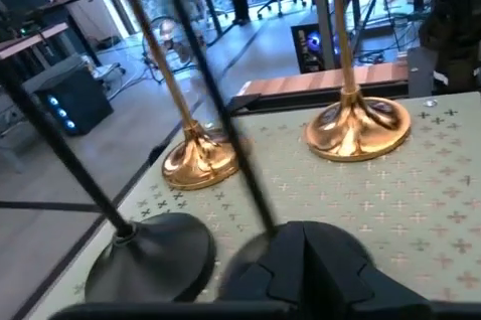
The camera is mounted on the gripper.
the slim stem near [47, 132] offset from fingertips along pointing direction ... 0.9 in
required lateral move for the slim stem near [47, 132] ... Left
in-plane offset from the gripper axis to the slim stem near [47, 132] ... 3.7 in left and 1.2 in up
